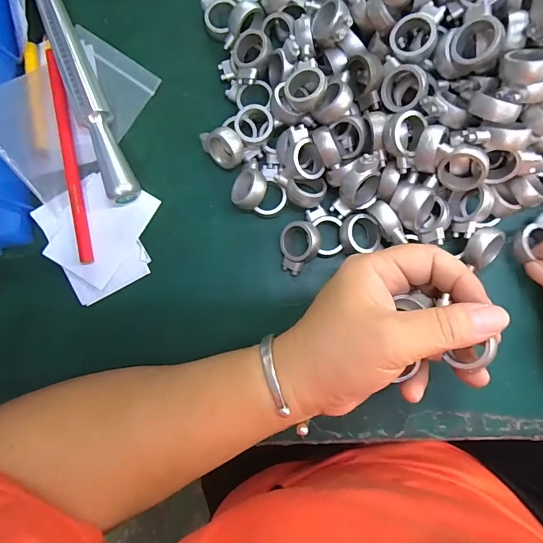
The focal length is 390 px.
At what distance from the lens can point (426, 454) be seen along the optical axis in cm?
32.9

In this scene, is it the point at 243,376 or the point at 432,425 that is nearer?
the point at 243,376

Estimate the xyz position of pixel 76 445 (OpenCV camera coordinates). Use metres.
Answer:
(-0.099, 0.089, 0.200)

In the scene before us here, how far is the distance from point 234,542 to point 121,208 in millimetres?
212

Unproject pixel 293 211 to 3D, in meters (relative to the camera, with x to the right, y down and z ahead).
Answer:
(0.015, -0.041, 0.268)

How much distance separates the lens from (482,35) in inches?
8.79

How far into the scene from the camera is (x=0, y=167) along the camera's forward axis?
0.818 ft

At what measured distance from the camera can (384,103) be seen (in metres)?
0.24

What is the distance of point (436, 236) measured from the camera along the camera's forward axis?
23.8 centimetres

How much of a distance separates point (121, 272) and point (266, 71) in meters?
0.17

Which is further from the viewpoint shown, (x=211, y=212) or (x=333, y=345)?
(x=211, y=212)

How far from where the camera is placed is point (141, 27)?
284mm

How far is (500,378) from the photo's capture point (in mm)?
250

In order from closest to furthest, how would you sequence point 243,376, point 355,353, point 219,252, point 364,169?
1. point 355,353
2. point 243,376
3. point 364,169
4. point 219,252

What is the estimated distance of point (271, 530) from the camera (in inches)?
7.33

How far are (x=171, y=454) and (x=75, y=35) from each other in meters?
0.29

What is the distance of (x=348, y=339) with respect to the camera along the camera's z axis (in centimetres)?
18.0

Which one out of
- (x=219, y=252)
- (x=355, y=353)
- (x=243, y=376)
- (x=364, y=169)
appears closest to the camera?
(x=355, y=353)

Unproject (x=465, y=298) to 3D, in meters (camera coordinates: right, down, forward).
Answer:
(0.095, 0.014, 0.193)

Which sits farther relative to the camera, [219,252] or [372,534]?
[219,252]

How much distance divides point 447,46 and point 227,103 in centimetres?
14.2

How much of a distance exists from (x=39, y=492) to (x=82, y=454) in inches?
0.90

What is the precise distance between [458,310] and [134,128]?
0.800ft
